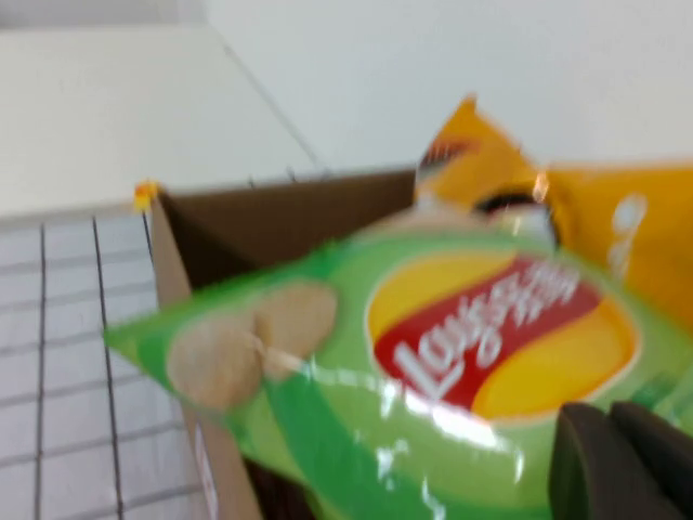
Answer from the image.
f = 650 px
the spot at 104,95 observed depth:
30 in.
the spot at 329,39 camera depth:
24 in.
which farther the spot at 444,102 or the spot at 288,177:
The spot at 288,177.
